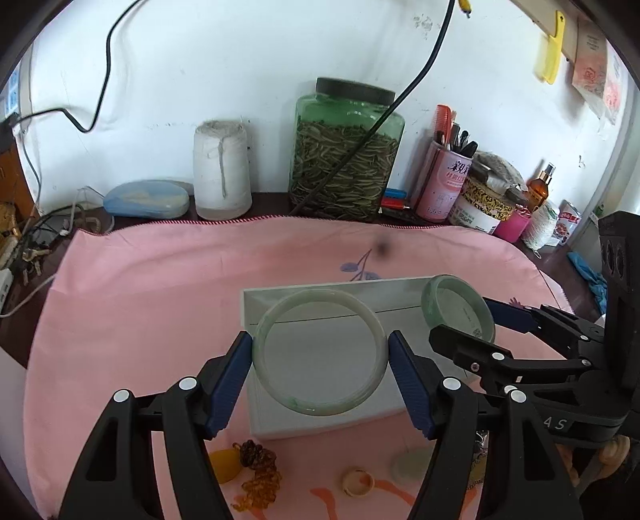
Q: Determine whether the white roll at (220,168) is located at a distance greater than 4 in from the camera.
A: Yes.
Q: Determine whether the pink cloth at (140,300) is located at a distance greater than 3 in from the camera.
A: Yes.
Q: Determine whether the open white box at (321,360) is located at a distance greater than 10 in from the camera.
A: No.
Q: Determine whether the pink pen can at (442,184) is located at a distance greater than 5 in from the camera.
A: Yes.
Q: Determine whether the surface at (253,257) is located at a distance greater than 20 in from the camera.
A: No.
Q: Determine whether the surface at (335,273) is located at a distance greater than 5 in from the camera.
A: Yes.
